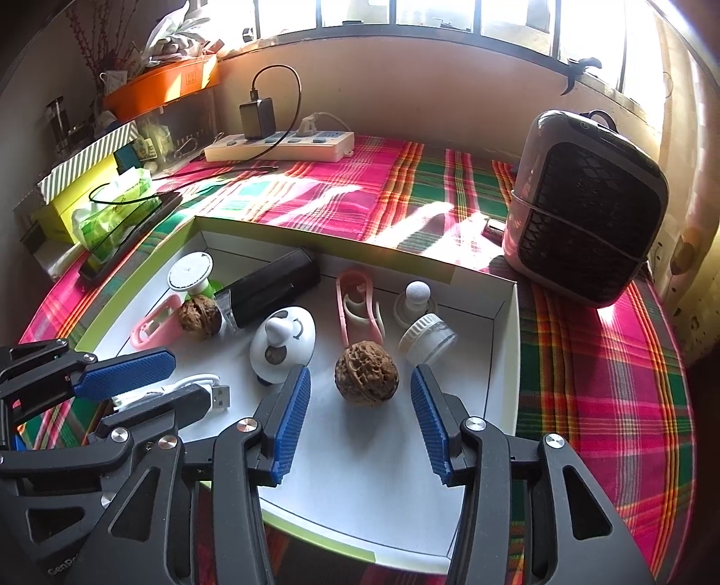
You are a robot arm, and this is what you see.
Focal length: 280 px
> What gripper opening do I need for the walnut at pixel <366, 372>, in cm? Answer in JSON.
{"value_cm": 2.7}
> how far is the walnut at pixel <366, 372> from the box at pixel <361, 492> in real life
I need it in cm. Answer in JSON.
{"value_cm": 5.6}
